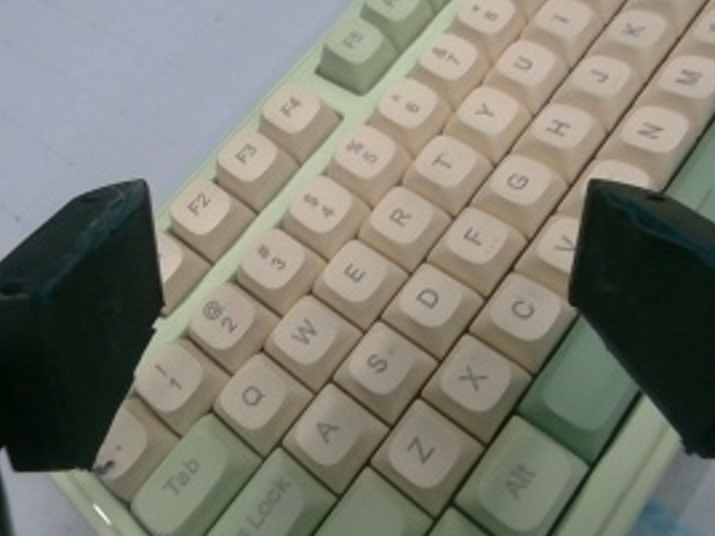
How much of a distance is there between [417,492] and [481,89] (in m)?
0.104

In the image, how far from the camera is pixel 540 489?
0.114 m

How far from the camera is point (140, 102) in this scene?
0.782ft

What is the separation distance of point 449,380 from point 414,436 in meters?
0.014

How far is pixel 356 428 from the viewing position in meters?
0.126

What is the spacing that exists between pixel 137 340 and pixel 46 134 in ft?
0.630

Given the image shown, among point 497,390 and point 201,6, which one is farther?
point 201,6

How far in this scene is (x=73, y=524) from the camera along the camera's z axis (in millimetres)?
163

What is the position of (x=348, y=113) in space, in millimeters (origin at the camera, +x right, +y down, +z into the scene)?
(-3, -45, 169)

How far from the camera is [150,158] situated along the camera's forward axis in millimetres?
222

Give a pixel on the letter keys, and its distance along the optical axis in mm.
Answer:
(398, 220), 146 mm

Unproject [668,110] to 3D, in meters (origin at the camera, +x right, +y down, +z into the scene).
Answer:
(0.076, -0.039, 0.144)

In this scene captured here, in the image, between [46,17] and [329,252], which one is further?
[46,17]

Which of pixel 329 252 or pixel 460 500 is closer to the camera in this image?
pixel 460 500

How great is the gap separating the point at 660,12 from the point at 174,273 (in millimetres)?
149

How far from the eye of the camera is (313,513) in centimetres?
12.3

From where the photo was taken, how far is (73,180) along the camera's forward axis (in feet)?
0.745

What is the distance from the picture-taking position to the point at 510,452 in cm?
11.9
